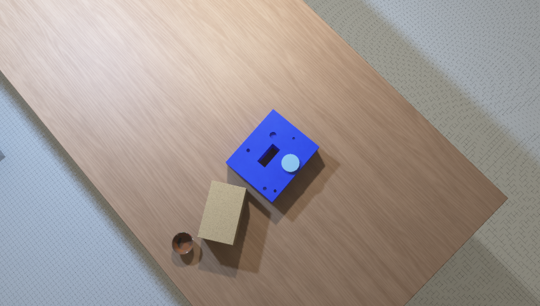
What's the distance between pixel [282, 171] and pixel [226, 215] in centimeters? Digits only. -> 19.1
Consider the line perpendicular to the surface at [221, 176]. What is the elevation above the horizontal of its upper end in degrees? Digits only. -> 90
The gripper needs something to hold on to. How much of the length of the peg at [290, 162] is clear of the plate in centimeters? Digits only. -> 0.8
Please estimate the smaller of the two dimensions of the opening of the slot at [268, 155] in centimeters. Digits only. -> 2.8
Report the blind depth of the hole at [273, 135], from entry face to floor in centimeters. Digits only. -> 0.8
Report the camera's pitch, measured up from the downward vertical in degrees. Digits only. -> 12
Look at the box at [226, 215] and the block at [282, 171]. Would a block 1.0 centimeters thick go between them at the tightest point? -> Yes.
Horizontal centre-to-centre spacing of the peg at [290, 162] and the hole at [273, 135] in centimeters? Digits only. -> 9.3
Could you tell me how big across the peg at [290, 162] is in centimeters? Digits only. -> 4.9
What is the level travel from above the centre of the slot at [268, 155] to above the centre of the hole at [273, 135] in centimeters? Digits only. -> 5.9
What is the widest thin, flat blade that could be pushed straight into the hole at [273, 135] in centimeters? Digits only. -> 2.0
